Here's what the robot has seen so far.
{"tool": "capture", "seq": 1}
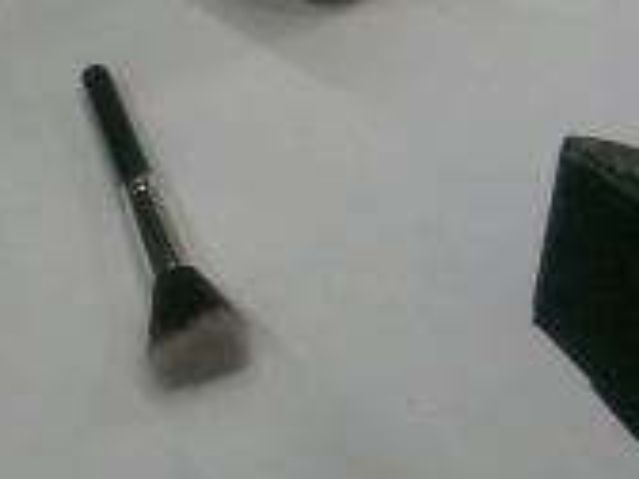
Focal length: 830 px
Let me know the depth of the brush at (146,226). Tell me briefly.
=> It's 24.8 cm away.
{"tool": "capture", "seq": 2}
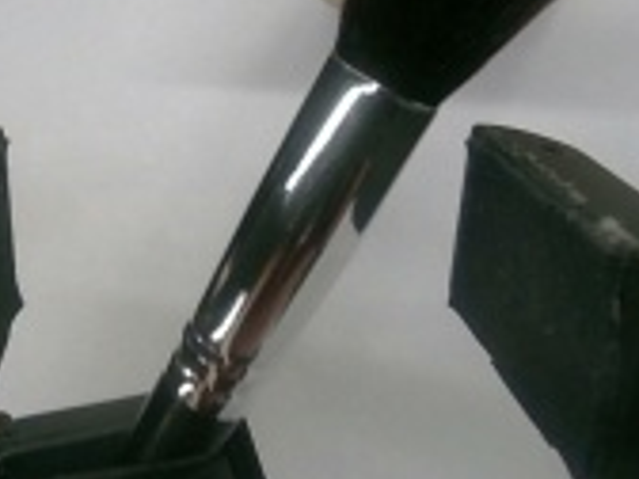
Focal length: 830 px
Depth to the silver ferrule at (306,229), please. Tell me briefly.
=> Approximately 10.1 cm.
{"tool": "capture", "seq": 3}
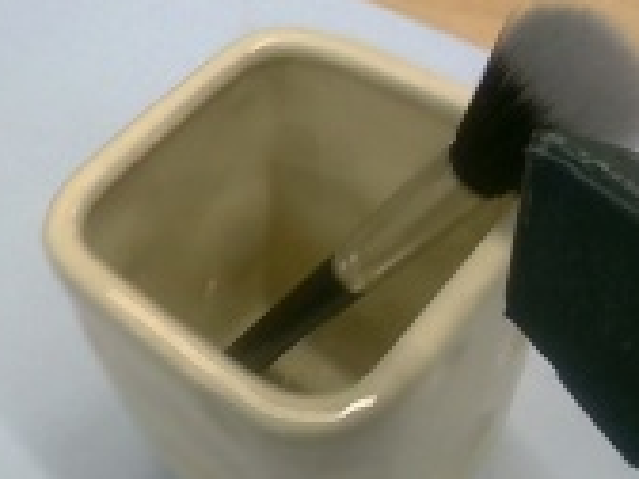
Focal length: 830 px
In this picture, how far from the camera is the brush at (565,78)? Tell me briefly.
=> Roughly 13.5 cm from the viewpoint.
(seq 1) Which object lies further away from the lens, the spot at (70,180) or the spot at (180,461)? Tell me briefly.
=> It's the spot at (70,180).
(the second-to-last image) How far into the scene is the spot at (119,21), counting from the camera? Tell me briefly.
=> Somewhere near 34.1 cm.
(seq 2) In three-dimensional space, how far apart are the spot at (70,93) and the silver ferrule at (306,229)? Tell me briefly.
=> It comes to 25.8 cm.
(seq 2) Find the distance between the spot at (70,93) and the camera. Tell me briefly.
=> 33.1 cm, roughly.
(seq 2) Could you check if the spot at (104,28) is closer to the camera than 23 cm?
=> No.
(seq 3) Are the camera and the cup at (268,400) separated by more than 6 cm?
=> Yes.
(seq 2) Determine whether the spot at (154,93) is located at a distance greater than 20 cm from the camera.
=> Yes.
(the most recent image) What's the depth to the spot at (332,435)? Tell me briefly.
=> It's 13.4 cm away.
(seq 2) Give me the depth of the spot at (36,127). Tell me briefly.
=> Somewhere near 33.1 cm.
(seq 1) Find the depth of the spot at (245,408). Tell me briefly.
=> It's 21.3 cm away.
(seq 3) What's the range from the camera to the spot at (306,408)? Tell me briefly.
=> It's roughly 13.4 cm from the lens.
